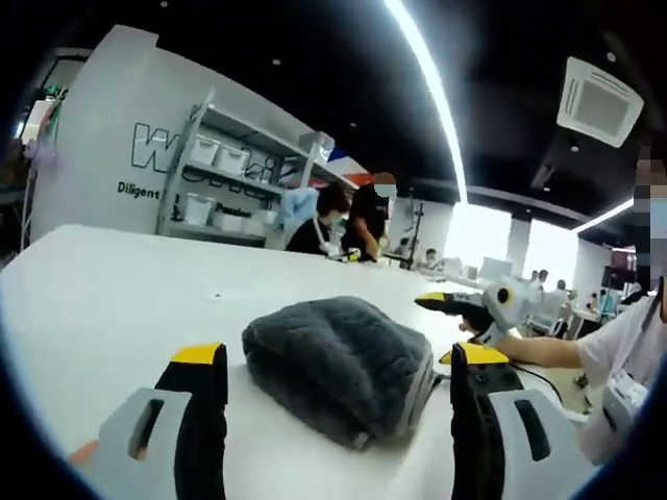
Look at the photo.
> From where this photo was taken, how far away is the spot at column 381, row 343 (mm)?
160 mm
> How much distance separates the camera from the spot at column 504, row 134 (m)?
2.224 m
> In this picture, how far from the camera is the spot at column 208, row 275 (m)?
0.439 m
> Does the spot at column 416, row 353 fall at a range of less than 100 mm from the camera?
no
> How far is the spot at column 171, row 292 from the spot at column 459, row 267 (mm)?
3638 mm
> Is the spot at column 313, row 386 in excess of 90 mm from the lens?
yes
